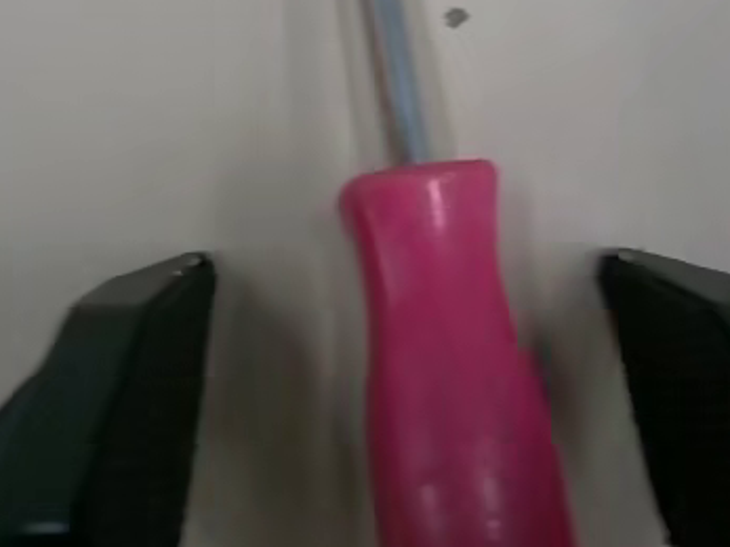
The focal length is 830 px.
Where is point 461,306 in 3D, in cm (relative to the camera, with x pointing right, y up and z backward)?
(1.0, -0.3, -8.7)

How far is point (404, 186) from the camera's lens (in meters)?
0.089

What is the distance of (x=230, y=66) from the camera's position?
10.8 cm

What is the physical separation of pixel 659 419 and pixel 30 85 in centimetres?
9.0

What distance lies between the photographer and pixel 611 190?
0.354 feet

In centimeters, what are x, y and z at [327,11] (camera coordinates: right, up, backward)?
(-0.5, 3.5, -10.8)

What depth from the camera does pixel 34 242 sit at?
10.7cm

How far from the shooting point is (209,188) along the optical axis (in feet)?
0.347

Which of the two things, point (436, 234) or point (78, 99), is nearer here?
point (436, 234)

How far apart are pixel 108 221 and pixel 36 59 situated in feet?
0.083

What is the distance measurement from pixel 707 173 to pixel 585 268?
0.021 metres

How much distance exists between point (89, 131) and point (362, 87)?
37 mm

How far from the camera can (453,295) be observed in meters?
0.087

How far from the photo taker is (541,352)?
0.340 feet

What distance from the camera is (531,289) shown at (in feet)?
0.345

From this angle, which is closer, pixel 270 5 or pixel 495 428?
pixel 495 428

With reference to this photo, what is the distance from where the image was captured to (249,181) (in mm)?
106

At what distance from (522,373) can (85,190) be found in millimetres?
60

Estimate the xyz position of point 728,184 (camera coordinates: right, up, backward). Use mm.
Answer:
(47, 12, -108)

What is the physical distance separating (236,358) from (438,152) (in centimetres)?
3.6
